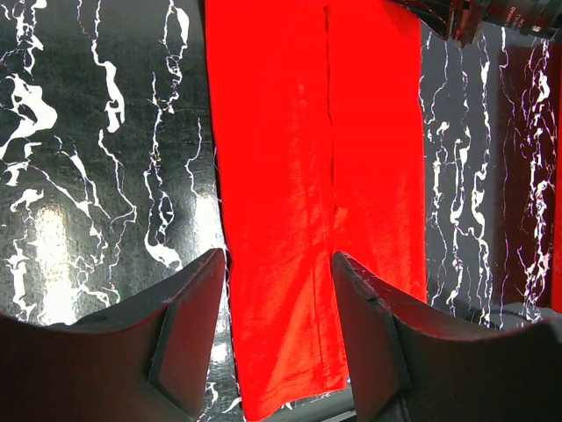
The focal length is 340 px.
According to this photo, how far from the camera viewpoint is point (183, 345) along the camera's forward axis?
91 millimetres

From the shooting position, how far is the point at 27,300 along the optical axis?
0.247 m

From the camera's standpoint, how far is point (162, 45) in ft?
0.892

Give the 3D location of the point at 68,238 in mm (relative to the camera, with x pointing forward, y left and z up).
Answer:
(255, 160, -18)

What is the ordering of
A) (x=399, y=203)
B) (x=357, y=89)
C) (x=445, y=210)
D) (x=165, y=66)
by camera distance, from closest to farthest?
(x=165, y=66) → (x=357, y=89) → (x=399, y=203) → (x=445, y=210)

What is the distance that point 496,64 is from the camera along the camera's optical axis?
437mm

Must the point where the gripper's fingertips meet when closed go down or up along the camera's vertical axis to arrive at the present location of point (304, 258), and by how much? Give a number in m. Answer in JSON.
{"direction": "down", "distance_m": 0.023}

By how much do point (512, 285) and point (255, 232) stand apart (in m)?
0.403

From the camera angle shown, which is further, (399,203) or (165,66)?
(399,203)

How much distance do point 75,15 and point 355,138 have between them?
0.253m

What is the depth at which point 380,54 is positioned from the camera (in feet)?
1.139

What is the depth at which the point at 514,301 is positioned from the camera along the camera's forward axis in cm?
48.9

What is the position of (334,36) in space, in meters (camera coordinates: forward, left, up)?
(0.324, -0.049, 0.169)

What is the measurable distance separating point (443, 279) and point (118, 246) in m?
0.368

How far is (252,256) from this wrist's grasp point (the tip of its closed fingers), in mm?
166

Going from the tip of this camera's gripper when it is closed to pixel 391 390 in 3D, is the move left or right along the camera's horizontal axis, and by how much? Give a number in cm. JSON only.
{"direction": "right", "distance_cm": 2.6}

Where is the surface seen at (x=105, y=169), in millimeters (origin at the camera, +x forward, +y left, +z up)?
(262, 136, 35)

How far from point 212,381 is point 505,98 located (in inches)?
19.36

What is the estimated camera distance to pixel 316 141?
327 mm

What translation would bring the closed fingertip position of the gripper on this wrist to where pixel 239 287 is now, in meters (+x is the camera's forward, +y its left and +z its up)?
(0.160, 0.037, -0.047)

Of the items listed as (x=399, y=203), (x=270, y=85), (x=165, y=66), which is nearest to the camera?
(x=165, y=66)

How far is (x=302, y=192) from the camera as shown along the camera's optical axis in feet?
1.071

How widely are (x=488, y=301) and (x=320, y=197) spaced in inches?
12.19

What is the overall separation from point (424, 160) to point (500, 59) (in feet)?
0.611

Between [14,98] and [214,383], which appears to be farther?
[214,383]

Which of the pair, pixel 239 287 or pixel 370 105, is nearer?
pixel 239 287

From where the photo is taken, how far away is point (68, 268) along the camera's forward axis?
0.256 meters
